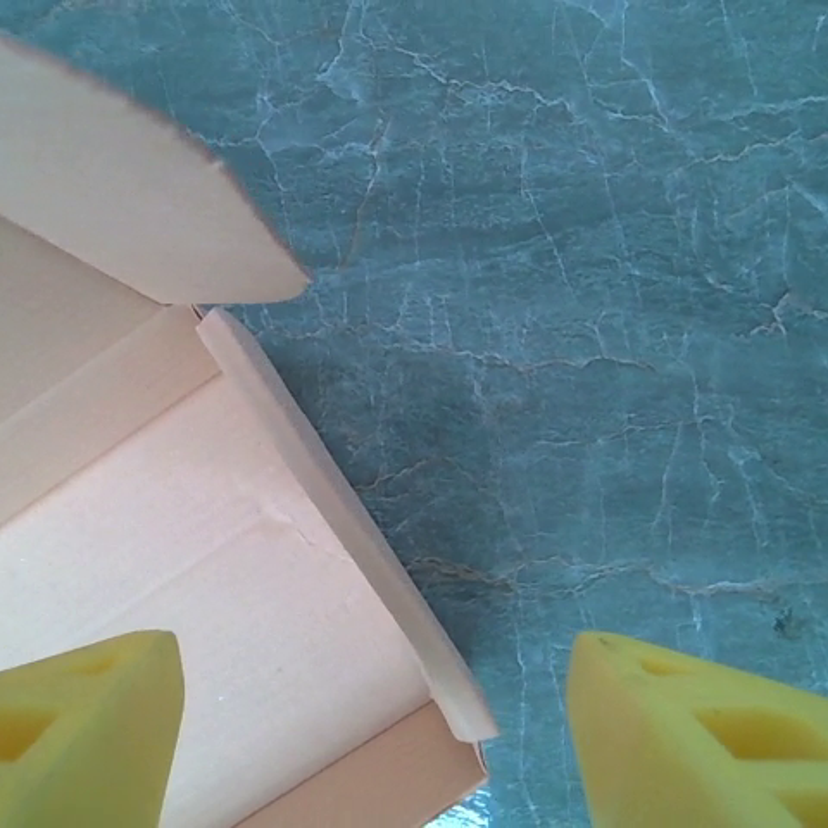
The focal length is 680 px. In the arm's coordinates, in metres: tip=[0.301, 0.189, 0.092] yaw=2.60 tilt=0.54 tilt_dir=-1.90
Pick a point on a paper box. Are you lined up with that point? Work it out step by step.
Paper box: pixel (64, 461)
Where the gripper would land: (412, 569)
Error right in the image: about -0.086 m
Error up in the image: about 0.026 m
Image right, in the arm's axes = (cos(yaw), sin(yaw)) = (cos(2.60), sin(2.60)) = (-0.857, 0.516)
Image up, in the arm's axes = (-sin(yaw), cos(yaw)) = (-0.516, -0.857)
Move = error right * image right + error up * image up = -0.086 * (-0.857, 0.516) + 0.026 * (-0.516, -0.857) = (0.060, -0.067) m
Target = tip + move = (0.301, 0.189) + (0.060, -0.067) = (0.361, 0.122) m
Length of the move = sqrt(0.060^2 + (-0.067)^2) = 0.090 m
Lined up (within 0.02 m)? 0.090 >= 0.02, so no
